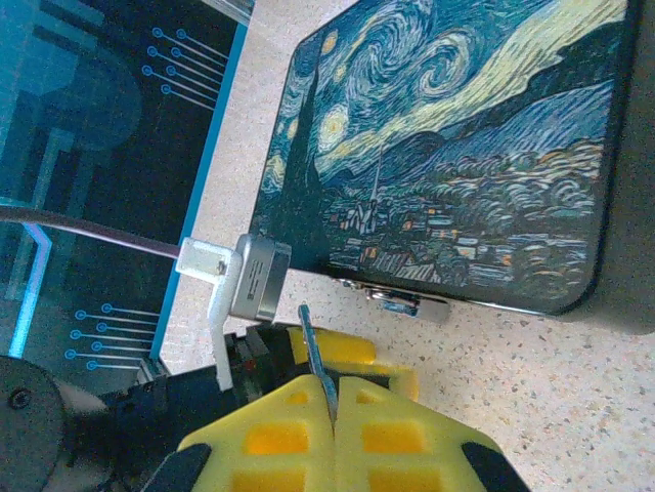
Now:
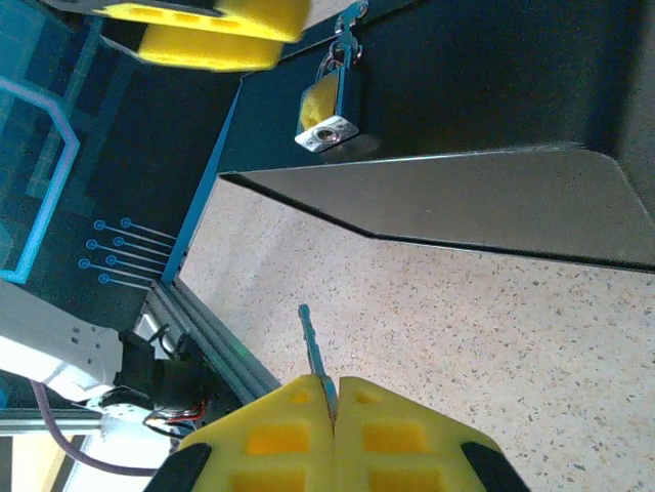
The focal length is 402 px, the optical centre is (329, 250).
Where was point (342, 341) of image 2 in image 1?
hidden
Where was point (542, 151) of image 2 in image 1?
moved
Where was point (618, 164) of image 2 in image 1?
moved
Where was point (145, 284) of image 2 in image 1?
[134, 364]
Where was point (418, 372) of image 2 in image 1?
hidden
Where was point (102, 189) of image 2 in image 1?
[79, 280]
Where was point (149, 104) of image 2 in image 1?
[114, 194]
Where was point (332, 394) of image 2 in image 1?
on the gripper
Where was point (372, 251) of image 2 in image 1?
hidden
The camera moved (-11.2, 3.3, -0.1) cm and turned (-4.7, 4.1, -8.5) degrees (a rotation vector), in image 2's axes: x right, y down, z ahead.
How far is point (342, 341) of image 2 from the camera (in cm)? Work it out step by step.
Same point in image 1: hidden, so can't triangulate
Estimated depth ≈ 38.2 cm
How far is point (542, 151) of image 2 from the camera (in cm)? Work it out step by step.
Same point in image 1: it moved, so can't triangulate
Estimated depth ≈ 11.6 cm
